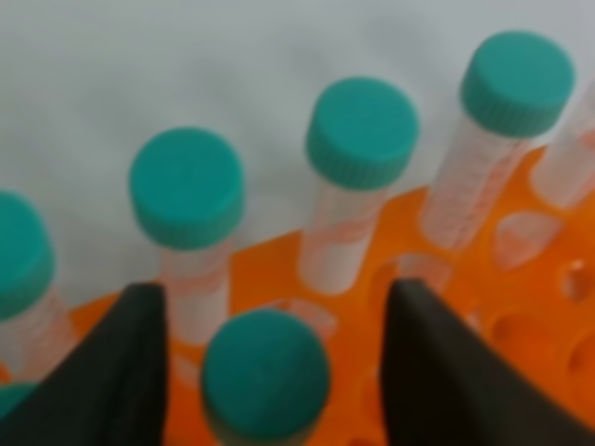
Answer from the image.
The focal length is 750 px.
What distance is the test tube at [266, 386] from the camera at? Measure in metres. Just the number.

0.106

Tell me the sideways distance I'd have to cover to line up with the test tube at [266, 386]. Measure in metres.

left: 0.002

